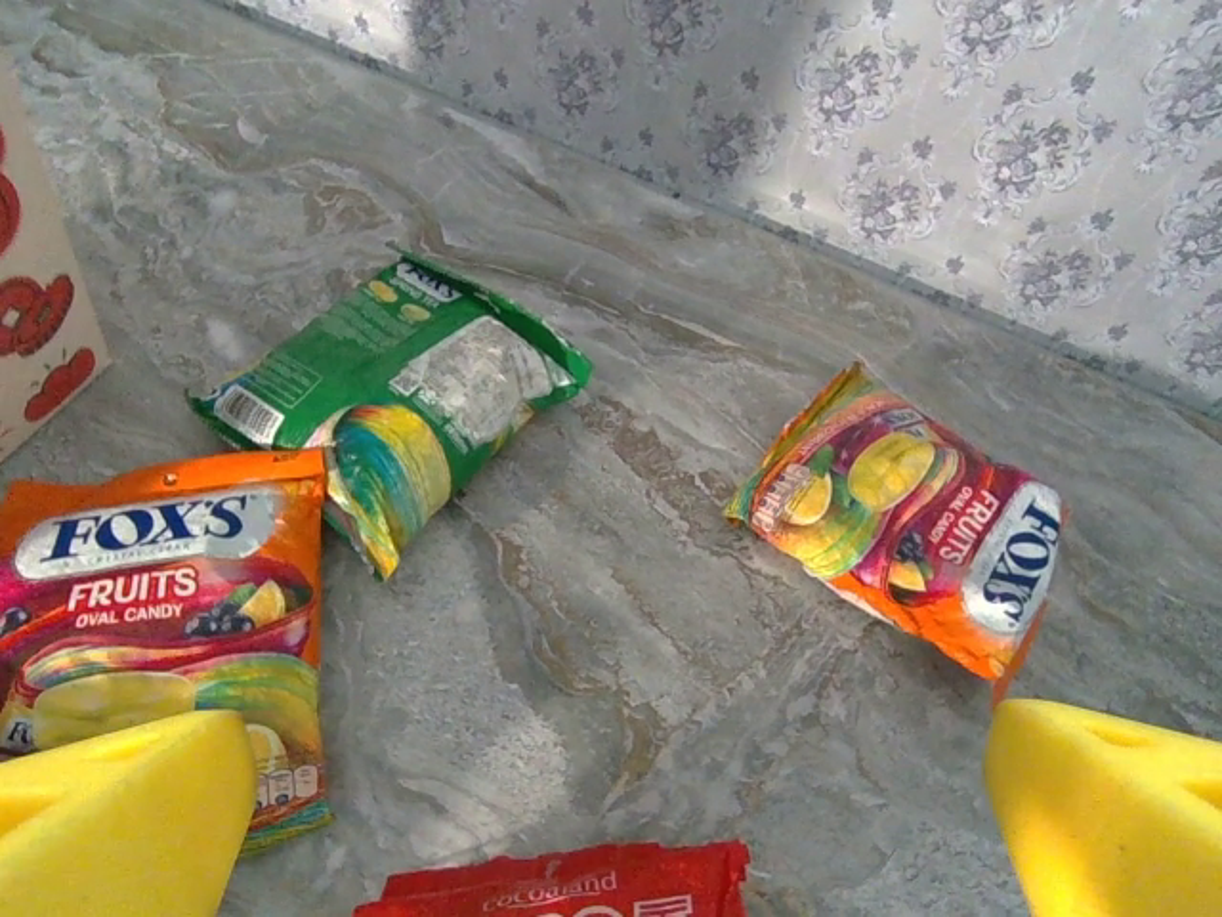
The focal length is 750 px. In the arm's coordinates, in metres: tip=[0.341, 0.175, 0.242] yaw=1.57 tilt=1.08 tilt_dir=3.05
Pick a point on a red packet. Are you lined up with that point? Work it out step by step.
Red packet: at (638, 879)
Spot straight below the gripper: (534, 899)
Offset right in the image ≈ 0.032 m
Offset up in the image ≈ 0.005 m
Image right, in the arm's axes = (cos(yaw), sin(yaw)) = (cos(1.57), sin(1.57)) = (0.001, 1.000)
Image up, in the arm's axes = (-sin(yaw), cos(yaw)) = (-1.000, 0.001)
Move = offset right * image right + offset up * image up = 0.032 * (0.001, 1.000) + 0.005 * (-1.000, 0.001) = (-0.005, 0.032) m
New position = tip + move = (0.341, 0.175) + (-0.005, 0.032) = (0.336, 0.207) m
Length of the move = sqrt((-0.005)^2 + 0.032^2) = 0.032 m
Lined up (within 0.02 m)? 0.032 >= 0.02, so no
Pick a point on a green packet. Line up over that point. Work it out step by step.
Green packet: at (422, 371)
Spot straight below the gripper: (534, 899)
Offset right in the image ≈ -0.061 m
Offset up in the image ≈ 0.213 m
Image right, in the arm's axes = (cos(yaw), sin(yaw)) = (cos(1.57), sin(1.57)) = (0.001, 1.000)
Image up, in the arm's axes = (-sin(yaw), cos(yaw)) = (-1.000, 0.001)
Move = offset right * image right + offset up * image up = -0.061 * (0.001, 1.000) + 0.213 * (-1.000, 0.001) = (-0.213, -0.061) m
New position = tip + move = (0.341, 0.175) + (-0.213, -0.061) = (0.128, 0.114) m
Length of the move = sqrt((-0.213)^2 + (-0.061)^2) = 0.222 m
Lined up already (within 0.02 m)? 0.222 >= 0.02, so no
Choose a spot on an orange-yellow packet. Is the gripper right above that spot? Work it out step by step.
Orange-yellow packet: at (936, 535)
Spot straight below the gripper: (534, 899)
Offset right in the image ≈ 0.185 m
Offset up in the image ≈ 0.152 m
Image right, in the arm's axes = (cos(yaw), sin(yaw)) = (cos(1.57), sin(1.57)) = (0.001, 1.000)
Image up, in the arm's axes = (-sin(yaw), cos(yaw)) = (-1.000, 0.001)
Move = offset right * image right + offset up * image up = 0.185 * (0.001, 1.000) + 0.152 * (-1.000, 0.001) = (-0.152, 0.185) m
New position = tip + move = (0.341, 0.175) + (-0.152, 0.185) = (0.189, 0.360) m
Length of the move = sqrt((-0.152)^2 + 0.185^2) = 0.239 m
Lined up (within 0.02 m)? 0.239 >= 0.02, so no
